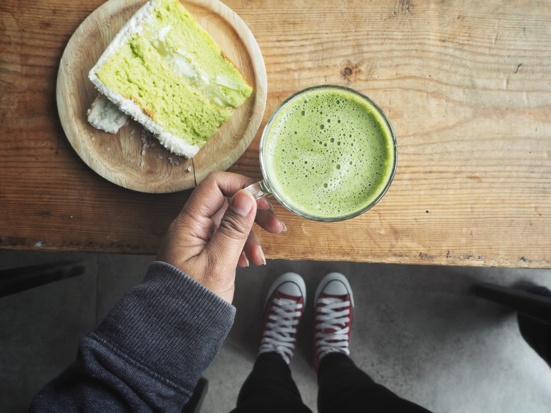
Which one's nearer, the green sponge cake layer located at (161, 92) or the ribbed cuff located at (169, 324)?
the ribbed cuff
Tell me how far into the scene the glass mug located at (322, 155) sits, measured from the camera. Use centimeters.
31.0cm
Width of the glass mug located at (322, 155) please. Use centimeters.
9.8cm
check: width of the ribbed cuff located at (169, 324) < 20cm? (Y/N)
Y
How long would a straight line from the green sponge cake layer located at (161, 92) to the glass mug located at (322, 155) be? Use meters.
0.136m
